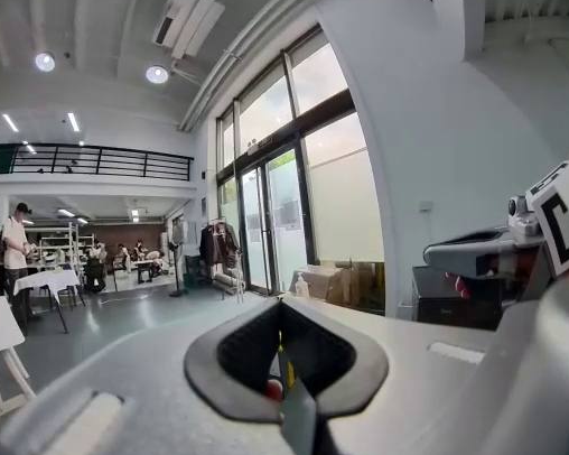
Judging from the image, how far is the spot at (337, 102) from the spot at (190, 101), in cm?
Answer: 466 cm
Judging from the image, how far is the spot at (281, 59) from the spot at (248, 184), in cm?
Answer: 248 cm
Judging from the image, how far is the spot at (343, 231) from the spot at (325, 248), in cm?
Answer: 33 cm
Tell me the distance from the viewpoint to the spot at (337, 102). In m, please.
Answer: 1.72 m
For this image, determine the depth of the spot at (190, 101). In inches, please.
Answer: 153 in
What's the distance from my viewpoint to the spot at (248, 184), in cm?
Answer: 314 cm
